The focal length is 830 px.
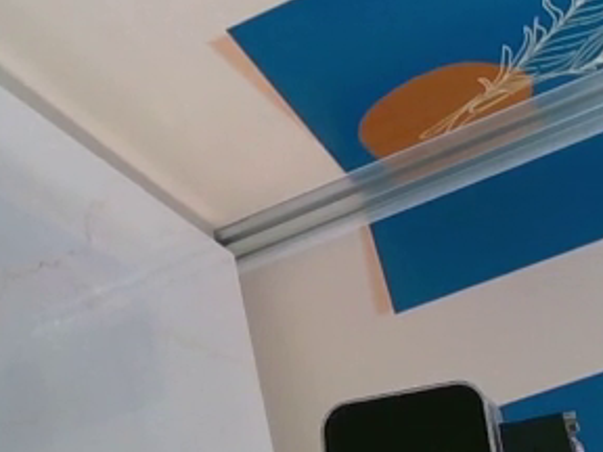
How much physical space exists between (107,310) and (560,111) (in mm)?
452

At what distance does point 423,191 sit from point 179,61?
0.955ft

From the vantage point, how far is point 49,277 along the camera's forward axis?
499mm

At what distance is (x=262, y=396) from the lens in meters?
0.756

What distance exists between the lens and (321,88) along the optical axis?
2.218ft

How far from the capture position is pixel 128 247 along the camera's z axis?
1.990 ft

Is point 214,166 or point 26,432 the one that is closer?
point 26,432

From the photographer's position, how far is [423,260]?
0.777m

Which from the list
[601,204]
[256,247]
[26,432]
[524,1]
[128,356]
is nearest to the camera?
[26,432]

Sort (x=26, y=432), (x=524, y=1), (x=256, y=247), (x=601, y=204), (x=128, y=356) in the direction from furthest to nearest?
1. (x=256, y=247)
2. (x=601, y=204)
3. (x=524, y=1)
4. (x=128, y=356)
5. (x=26, y=432)

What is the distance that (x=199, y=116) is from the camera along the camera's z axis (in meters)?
0.677

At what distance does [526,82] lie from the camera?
73.4 cm

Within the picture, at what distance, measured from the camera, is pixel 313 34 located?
61.6 cm

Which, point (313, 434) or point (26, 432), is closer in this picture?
point (26, 432)

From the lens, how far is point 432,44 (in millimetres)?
656

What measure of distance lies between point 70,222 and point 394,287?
33.9 cm

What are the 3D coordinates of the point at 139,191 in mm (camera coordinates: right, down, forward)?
(-128, -27, 659)

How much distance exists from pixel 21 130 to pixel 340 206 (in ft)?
1.153

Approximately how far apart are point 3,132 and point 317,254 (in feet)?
1.237

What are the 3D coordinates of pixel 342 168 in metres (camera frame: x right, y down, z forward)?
(0.040, -0.055, 0.793)

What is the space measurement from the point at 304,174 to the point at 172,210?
0.131 metres

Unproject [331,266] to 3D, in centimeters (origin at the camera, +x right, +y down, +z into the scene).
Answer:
(3.0, 4.0, 81.0)

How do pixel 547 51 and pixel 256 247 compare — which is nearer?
pixel 547 51
